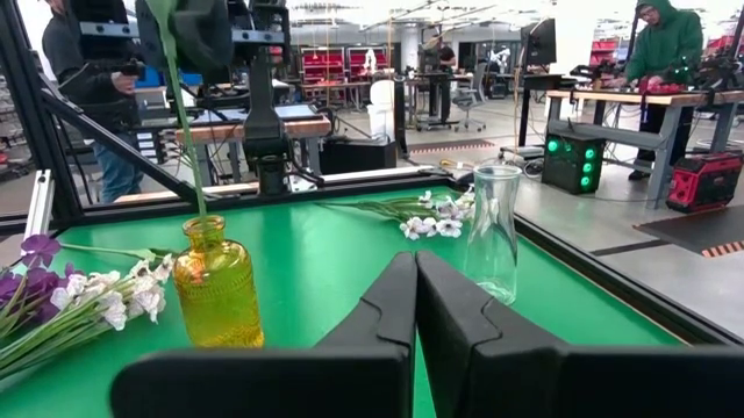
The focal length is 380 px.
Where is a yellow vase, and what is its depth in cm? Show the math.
Pixel: (213, 271)
Opposite edges: (178, 290), (252, 278)
Size in pixels = √((252 - 178)² + (290 - 278)²) = 75 px
Physical size ≈ 6.2 cm
Distance from the camera = focal length · physical size / size in pixels = 380 · 6.2 / 75 = 31.4 cm
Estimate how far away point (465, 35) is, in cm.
514.2
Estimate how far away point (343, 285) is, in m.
0.493
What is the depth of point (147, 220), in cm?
76.8
